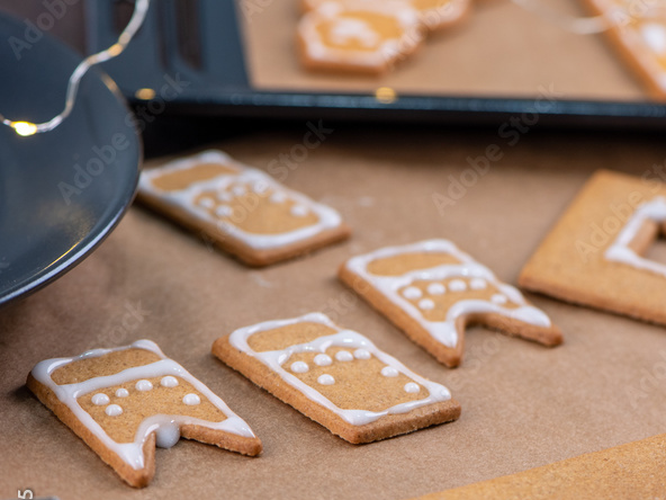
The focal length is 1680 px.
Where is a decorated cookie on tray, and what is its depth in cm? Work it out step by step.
Location: (335, 378)
Endpoints: (221, 338), (455, 419)
Size in pixels = sqrt((455 - 221)^2 + (419 - 338)^2) = 248 px
Physical size: about 6.7 cm
Depth = focal length * physical size / size in pixels = 1680 * 6.7 / 248 = 45.4 cm
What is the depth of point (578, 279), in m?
0.518
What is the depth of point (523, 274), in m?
0.519
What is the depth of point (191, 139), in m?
0.591
